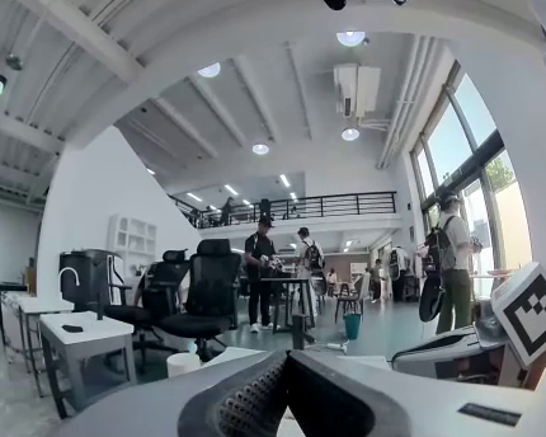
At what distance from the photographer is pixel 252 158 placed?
8.199 metres

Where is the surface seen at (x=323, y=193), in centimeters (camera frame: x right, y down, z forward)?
(186.7, -96.3, 711.7)

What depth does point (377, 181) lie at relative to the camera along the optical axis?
21.868 feet

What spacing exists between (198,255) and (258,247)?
3.362ft

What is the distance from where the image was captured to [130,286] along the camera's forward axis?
1.664 meters

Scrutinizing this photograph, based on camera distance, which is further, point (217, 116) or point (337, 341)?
point (217, 116)

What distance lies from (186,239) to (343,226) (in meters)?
5.075

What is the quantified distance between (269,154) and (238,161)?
55.76 inches

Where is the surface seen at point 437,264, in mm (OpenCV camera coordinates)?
(1577, 379, 1426)

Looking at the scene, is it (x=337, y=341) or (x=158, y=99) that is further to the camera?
(x=158, y=99)

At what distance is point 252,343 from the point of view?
1.982m

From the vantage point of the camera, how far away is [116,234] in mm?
3056

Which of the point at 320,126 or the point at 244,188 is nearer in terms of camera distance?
the point at 320,126

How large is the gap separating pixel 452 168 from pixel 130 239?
6.997m

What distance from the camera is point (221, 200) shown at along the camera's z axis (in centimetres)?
862.5

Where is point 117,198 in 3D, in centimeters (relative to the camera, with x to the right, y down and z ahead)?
(-306.2, -50.8, 330.7)

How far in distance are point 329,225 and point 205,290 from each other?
5582 millimetres

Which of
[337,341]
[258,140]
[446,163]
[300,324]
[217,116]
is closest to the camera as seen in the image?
[300,324]

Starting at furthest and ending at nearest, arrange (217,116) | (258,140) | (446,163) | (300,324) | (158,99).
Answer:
(258,140), (217,116), (158,99), (446,163), (300,324)

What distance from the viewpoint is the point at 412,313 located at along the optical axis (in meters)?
2.969

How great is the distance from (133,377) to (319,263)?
3079 mm

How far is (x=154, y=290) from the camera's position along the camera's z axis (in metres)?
1.374

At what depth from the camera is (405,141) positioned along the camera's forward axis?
5067 millimetres
